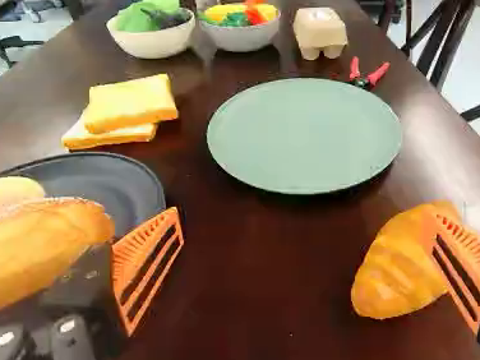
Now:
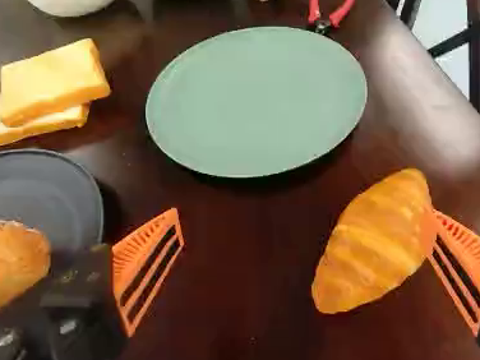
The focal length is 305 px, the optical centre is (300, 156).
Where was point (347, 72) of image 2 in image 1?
[383, 119]
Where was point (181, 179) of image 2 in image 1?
[229, 191]
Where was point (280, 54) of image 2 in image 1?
[324, 100]
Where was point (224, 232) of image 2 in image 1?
[268, 239]
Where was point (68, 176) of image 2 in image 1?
[137, 177]
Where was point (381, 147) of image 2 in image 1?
[413, 183]
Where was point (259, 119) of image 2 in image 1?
[304, 149]
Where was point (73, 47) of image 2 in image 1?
[151, 79]
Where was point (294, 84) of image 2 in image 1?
[335, 125]
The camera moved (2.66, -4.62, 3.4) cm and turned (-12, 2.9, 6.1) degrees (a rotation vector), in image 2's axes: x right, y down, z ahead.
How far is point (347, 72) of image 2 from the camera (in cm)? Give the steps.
Match in image 1: (383, 119)
Lens distortion: small
Corrected for the turn = (383, 119) rotated by (12, -2.9, -6.1) degrees = (362, 44)
Shift in y = 44 − 72 = -28 px
Pixels from centre = 44 − 156 = -112 px
Depth = (focal length × move down − pixels from centre × move ahead) ÷ shift = (305 × (-4.62) − (-112) × 3.4) ÷ (-28) = (-1409.1 − (-380.8)) ÷ (-28) = -1028.3 ÷ (-28) = 36.7 cm
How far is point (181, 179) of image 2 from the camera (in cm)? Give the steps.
Match in image 1: (229, 191)
Lens distortion: small
Corrected for the turn = (229, 191) rotated by (12, -2.9, -6.1) degrees = (214, 135)
Shift in y = 135 − 179 = -44 px
Pixels from centre = 135 − 156 = -21 px
Depth = (focal length × move down − pixels from centre × move ahead) ÷ shift = (305 × (-4.62) − (-21) × 3.4) ÷ (-44) = (-1409.1 − (-71.4)) ÷ (-44) = -1337.7 ÷ (-44) = 30.4 cm
